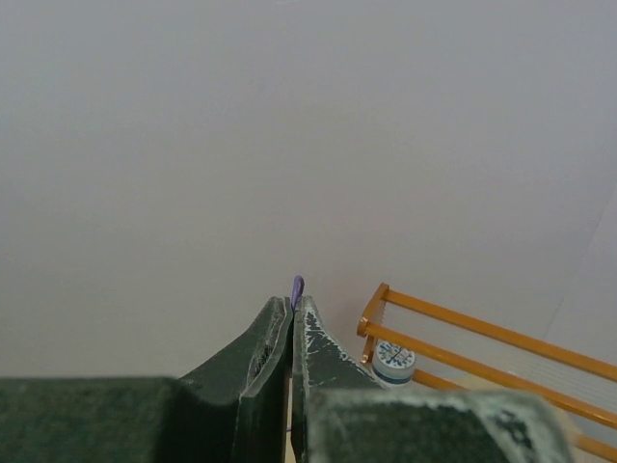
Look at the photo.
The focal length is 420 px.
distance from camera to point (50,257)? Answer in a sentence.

It's 22.2 inches away.

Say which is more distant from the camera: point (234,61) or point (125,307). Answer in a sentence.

The more distant is point (125,307).

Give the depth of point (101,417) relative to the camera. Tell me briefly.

About 1.2 inches from the camera.

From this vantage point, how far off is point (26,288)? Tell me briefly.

22.8 inches or so.

